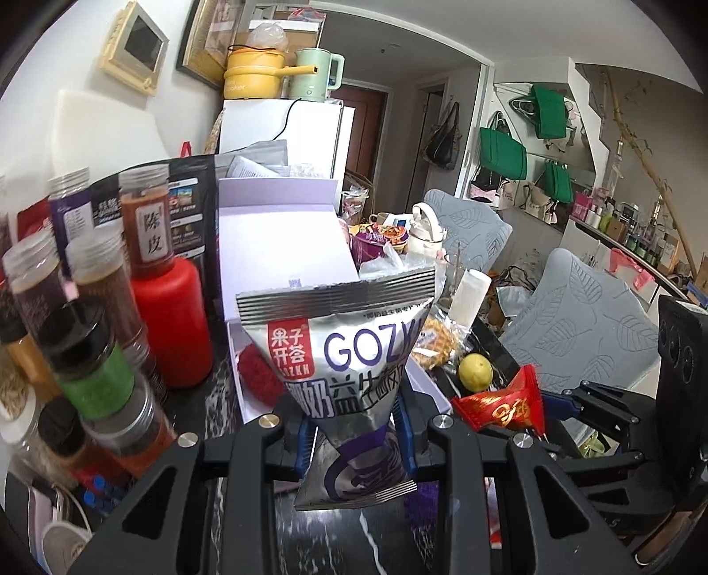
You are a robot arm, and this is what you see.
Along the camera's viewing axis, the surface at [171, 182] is 11 in out.
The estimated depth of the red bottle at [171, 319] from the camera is 10 in.
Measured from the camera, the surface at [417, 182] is 113 in away.
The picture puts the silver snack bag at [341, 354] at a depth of 3 in.
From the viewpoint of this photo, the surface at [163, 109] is 17 in away.
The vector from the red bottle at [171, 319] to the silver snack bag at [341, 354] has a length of 10 in.
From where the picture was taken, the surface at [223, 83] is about 28 in away.
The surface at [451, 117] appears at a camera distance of 73 in.
